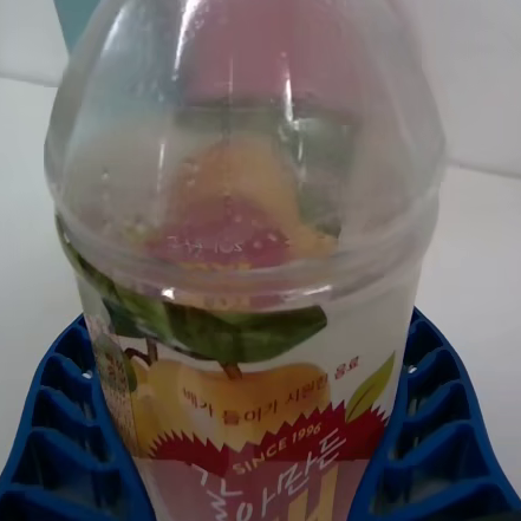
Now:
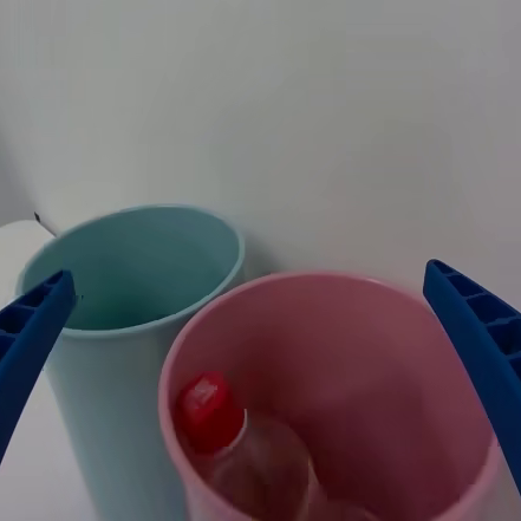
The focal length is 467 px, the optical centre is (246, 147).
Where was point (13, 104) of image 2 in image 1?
out of view
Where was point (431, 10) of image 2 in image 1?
out of view
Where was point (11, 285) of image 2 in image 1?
out of view
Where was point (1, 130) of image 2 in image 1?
out of view
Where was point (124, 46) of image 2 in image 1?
out of view
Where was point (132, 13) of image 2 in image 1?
out of view
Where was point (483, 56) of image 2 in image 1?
out of view
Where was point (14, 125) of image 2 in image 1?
out of view
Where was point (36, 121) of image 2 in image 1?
out of view
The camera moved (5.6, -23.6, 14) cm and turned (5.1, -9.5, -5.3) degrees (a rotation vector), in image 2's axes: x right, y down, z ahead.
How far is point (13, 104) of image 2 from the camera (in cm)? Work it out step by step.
Same point in image 1: out of view, so can't triangulate
Depth: about 76.9 cm
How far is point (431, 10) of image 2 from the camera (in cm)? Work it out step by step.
Same point in image 1: out of view, so can't triangulate
Depth: about 23.2 cm
